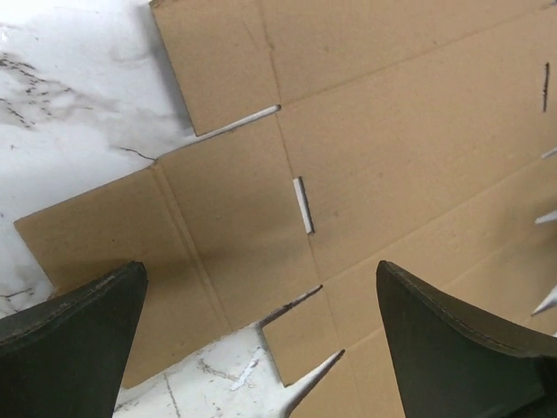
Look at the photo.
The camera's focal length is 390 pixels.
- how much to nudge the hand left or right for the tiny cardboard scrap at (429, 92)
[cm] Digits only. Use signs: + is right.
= +8
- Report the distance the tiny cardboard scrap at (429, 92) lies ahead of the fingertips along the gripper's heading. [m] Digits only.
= 0.09
